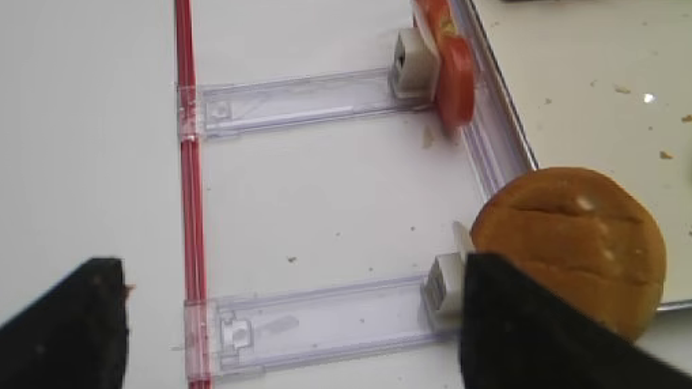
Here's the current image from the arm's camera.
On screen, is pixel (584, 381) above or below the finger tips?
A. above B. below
B
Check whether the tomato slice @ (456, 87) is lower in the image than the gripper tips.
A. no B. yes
A
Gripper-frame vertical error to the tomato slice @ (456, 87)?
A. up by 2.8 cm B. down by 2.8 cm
B
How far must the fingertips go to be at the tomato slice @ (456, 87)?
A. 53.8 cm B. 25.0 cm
B
